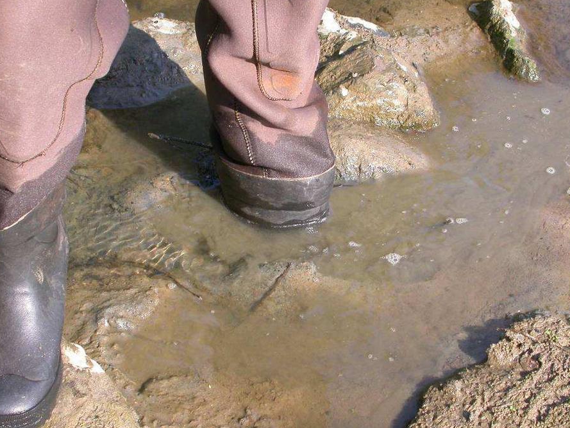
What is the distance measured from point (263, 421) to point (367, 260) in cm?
69

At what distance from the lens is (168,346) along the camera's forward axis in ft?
6.38

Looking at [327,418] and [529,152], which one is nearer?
[327,418]

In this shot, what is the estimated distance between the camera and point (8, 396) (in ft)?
5.24

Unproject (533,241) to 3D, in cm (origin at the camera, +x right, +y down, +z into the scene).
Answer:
(87, 10, 226)

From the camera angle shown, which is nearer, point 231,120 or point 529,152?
point 231,120

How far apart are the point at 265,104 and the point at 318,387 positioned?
852mm

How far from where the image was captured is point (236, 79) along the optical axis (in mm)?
1942

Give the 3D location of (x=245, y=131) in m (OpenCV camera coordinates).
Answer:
(-0.13, -0.26, 2.08)

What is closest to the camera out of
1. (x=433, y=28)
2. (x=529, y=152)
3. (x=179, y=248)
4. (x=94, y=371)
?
(x=94, y=371)

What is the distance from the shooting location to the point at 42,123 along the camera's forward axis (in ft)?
4.76

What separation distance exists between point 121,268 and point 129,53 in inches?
49.0

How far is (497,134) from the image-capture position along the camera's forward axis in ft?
9.15

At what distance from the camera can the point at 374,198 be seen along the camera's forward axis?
2468mm

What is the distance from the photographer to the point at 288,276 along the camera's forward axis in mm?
2142

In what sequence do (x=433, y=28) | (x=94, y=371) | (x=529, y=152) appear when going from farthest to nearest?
(x=433, y=28), (x=529, y=152), (x=94, y=371)

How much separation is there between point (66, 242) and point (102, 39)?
0.63m

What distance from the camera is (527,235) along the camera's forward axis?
7.53 feet

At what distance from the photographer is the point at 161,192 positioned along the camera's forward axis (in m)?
2.40

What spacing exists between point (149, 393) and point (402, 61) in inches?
76.4

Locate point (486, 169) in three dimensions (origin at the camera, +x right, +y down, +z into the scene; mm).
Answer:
(806, -177, 2606)

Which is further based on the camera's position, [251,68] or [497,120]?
[497,120]

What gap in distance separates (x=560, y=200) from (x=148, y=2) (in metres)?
2.36
